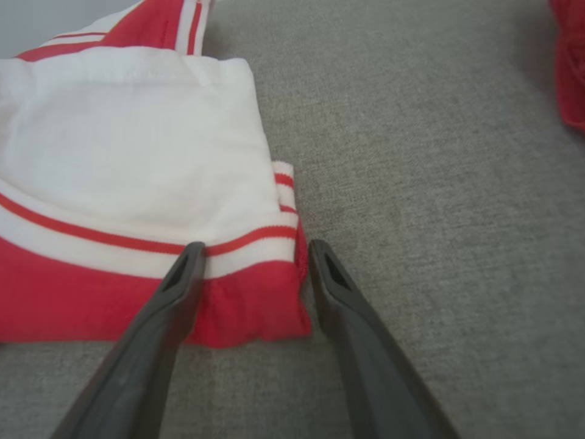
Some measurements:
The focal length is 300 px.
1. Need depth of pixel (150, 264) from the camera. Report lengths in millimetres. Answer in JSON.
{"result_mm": 98}
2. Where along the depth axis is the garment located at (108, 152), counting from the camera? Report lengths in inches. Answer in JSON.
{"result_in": 4.6}
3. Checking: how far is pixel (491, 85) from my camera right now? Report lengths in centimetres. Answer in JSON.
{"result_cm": 12.9}
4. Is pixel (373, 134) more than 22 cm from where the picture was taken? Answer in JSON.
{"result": false}
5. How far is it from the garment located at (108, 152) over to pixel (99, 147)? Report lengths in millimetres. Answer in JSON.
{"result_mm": 5}
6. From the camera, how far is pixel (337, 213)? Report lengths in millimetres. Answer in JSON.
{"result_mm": 107}
